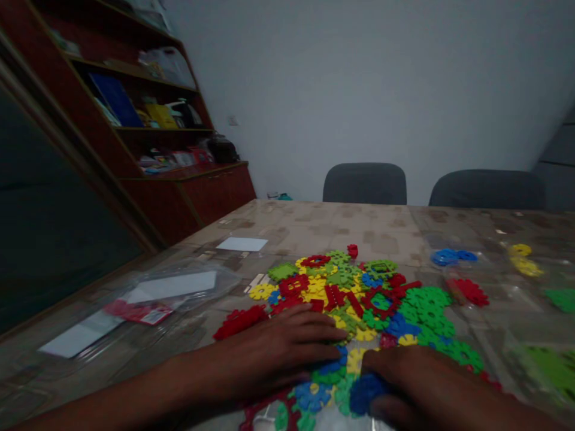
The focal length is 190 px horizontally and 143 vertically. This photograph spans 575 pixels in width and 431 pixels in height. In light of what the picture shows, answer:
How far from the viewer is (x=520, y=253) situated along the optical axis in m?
0.302

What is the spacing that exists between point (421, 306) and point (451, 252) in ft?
0.683

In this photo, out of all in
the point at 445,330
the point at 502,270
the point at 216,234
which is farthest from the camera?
the point at 216,234

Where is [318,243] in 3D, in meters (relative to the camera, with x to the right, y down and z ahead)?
(0.081, 0.097, 0.494)

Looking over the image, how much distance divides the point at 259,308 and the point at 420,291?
26.5 cm

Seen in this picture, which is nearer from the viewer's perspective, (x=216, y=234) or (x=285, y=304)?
(x=285, y=304)

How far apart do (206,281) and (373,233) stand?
0.406 metres

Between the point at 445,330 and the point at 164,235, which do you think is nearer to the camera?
the point at 445,330

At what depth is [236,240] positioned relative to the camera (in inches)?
21.99

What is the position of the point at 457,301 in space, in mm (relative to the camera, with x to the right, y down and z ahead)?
(274, 191, 252)

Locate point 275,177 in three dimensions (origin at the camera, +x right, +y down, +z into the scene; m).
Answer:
(-0.092, -0.455, 1.798)

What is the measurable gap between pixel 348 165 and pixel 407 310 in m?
0.817

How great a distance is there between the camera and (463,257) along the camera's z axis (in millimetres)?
338

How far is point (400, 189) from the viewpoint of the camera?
815 mm

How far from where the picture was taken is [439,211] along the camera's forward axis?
1.866 ft

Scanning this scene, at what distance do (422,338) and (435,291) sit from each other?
104 mm

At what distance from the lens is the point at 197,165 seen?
68.10 inches

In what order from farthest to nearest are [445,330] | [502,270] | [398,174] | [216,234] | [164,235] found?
[164,235] > [398,174] > [216,234] > [502,270] > [445,330]

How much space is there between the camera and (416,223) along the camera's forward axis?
0.509m

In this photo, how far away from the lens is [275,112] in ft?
4.893

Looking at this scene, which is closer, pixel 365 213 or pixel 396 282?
pixel 396 282

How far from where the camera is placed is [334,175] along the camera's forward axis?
35.81 inches

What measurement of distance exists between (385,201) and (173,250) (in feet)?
2.670
